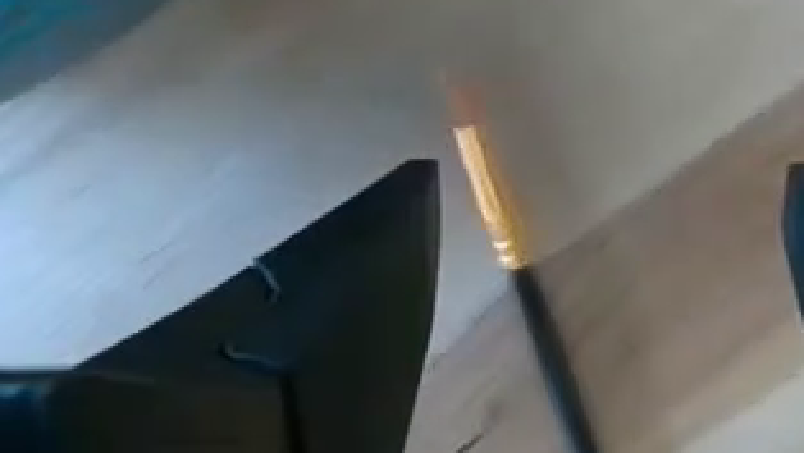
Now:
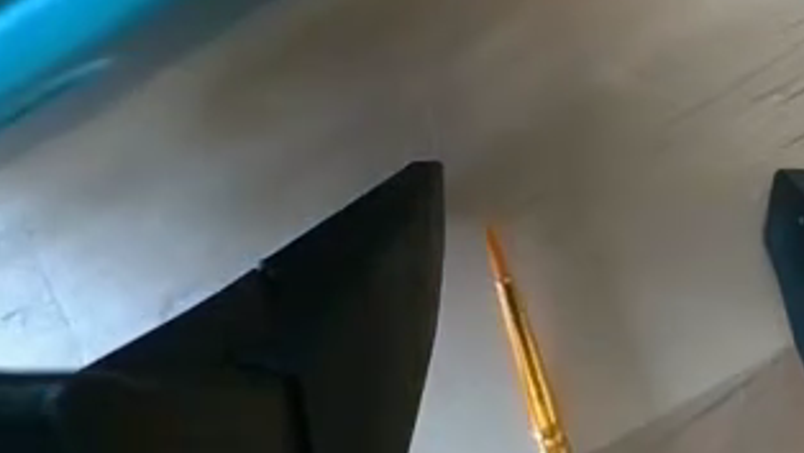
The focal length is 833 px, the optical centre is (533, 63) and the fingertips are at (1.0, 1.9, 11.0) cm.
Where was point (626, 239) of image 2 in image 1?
[558, 87]
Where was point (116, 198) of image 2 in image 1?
[162, 92]
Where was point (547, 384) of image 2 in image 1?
[504, 199]
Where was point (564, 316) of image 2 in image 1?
[517, 149]
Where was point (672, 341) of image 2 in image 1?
[606, 165]
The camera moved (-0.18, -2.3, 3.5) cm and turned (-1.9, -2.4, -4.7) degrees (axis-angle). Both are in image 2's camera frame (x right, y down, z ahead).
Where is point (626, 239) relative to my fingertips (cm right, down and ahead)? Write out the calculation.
In image 1: (558, 87)
Lens distortion: small
With the camera's turn undone = (558, 87) rotated by (1.9, 2.4, 4.7) degrees = (592, 63)
Disparity in y = 63 - 239 = -176 px
Pixels from centre = 63 - 63 = 0 px
Depth = (focal length * move down - pixels from centre * move ahead) / disparity = (833 * (-2.3) - 0 * 3.5) / (-176) = (-1915.9 - 0) / (-176) = -1915.9 / (-176) = 10.9 cm
Right of the camera = (x - centre x) * depth / focal length = (626 - 533) * 10.9 / 833 = 1.2 cm
Down from the camera = (y - centre y) * depth / focal length = (239 - 63) * 10.9 / 833 = 2.3 cm
From the fingertips = (right, down, depth) - fingertips = (1.2, 2.3, 10.9) - (1.0, 1.9, 11.0) = (0.2, 0.4, -0.1) cm
Would closing now pinch that exact spot? yes
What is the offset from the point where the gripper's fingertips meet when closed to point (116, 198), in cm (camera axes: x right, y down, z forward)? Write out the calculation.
In image 1: (162, 92)
Lens distortion: small
With the camera's turn undone = (162, 92) rotated by (1.9, 2.4, 4.7) degrees = (203, 36)
Disparity in y = 36 - 198 = -162 px
Pixels from centre = 36 - 63 = -27 px
Depth = (focal length * move down - pixels from centre * move ahead) / disparity = (833 * (-2.3) - (-27) * 3.5) / (-162) = (-1915.9 - (-94.5)) / (-162) = -1821.4 / (-162) = 11.2 cm
Right of the camera = (x - centre x) * depth / focal length = (116 - 533) * 11.2 / 833 = -5.6 cm
Down from the camera = (y - centre y) * depth / focal length = (198 - 63) * 11.2 / 833 = 1.8 cm
From the fingertips = (right, down, depth) - fingertips = (-5.6, 1.8, 11.2) - (1.0, 1.9, 11.0) = (-6.6, -0.1, 0.2) cm
Would closing now pinch that exact spot? no
